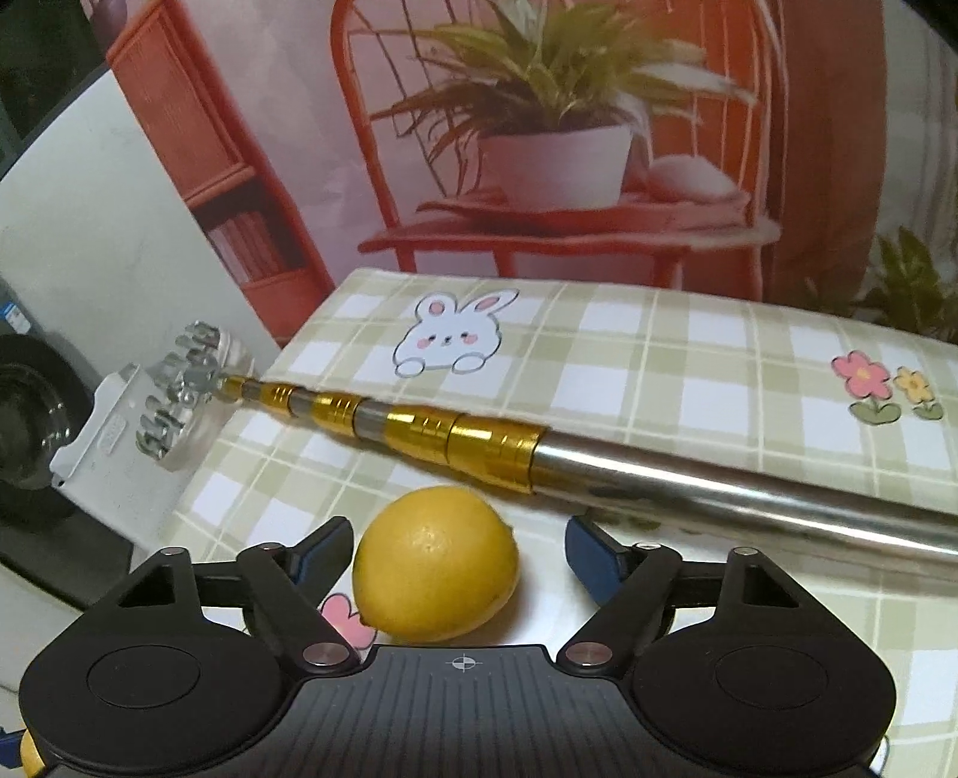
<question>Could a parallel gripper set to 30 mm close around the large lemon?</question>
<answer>no</answer>
